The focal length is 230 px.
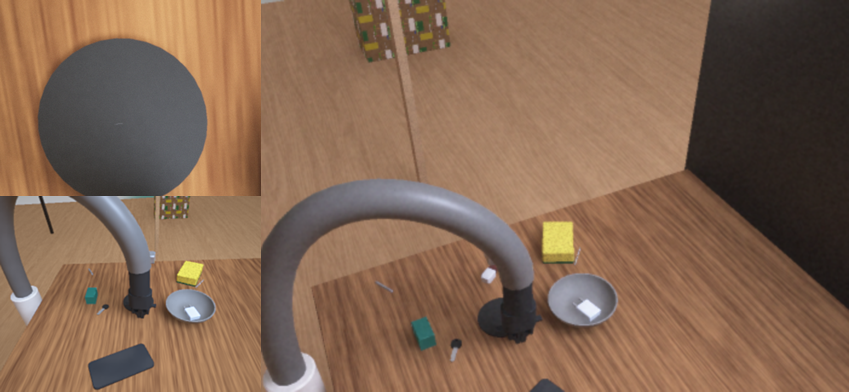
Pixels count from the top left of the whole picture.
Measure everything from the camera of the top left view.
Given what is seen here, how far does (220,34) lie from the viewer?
0.420 feet

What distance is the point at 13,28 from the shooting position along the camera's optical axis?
13.9 cm

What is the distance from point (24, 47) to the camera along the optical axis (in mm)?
139

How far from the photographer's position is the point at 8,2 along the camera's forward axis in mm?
138

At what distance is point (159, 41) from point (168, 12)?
17mm

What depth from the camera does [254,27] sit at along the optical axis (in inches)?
4.96

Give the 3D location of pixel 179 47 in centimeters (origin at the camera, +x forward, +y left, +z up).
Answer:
(13.1, -2.9, 2.9)

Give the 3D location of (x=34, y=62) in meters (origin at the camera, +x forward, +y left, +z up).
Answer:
(0.139, 0.057, 0.021)

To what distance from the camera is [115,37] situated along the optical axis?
134 mm

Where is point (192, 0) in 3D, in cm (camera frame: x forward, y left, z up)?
(12.8, -3.5, 5.5)

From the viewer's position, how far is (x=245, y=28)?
12.6 cm

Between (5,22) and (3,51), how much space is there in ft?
0.054

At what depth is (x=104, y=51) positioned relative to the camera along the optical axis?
0.429 feet

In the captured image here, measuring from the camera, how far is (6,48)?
5.51 inches
